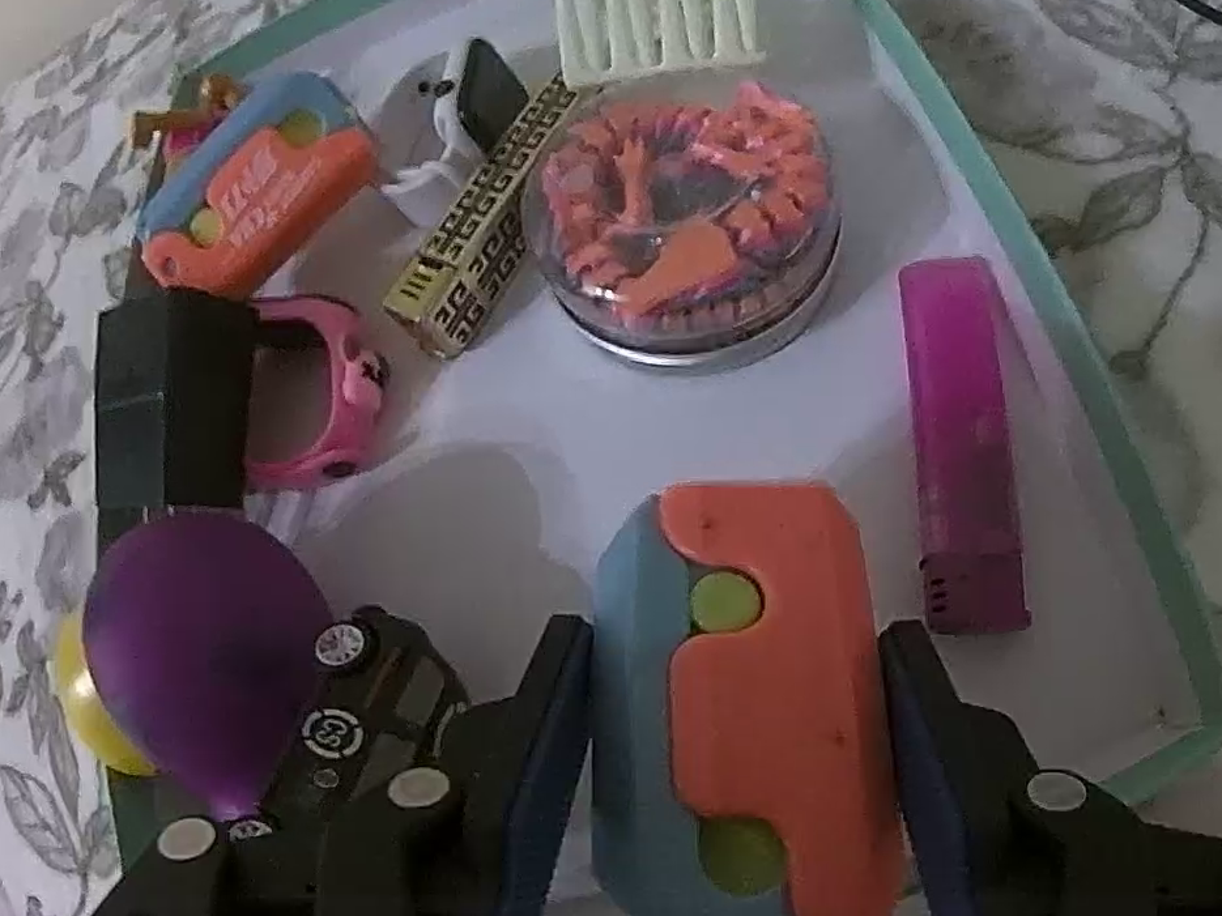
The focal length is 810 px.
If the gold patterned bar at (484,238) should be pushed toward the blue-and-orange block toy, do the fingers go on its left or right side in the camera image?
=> left
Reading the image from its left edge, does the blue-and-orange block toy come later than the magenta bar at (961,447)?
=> no
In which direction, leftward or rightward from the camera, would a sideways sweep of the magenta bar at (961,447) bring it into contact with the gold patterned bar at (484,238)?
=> leftward
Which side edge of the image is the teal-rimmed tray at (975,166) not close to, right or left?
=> left
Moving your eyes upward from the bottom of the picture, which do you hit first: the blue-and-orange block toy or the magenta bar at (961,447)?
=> the blue-and-orange block toy
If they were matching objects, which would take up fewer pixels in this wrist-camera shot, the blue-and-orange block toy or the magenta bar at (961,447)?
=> the magenta bar
